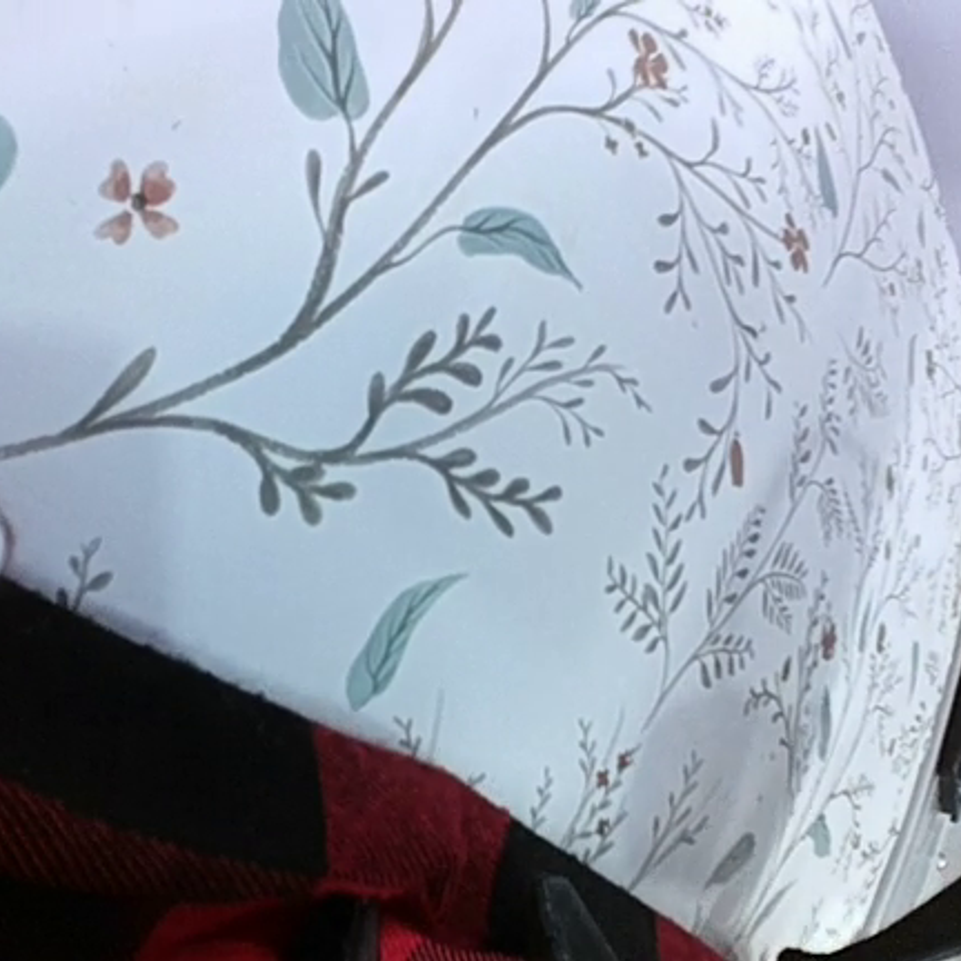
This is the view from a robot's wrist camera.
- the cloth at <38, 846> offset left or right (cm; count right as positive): -3.9
